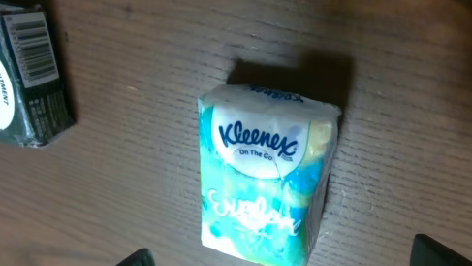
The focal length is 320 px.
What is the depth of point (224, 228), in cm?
13.5
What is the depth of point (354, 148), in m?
0.137
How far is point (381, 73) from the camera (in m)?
0.120
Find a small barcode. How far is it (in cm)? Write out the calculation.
Pixel: (26, 24)
Edge pixels: (14, 52), (50, 42)
Size in pixels = sqrt((50 - 14)^2 + (52 - 42)^2) = 37 px
Real size: about 1.6 cm
Distance = focal length * real size / size in pixels = 320 * 1.6 / 37 = 13.8 cm
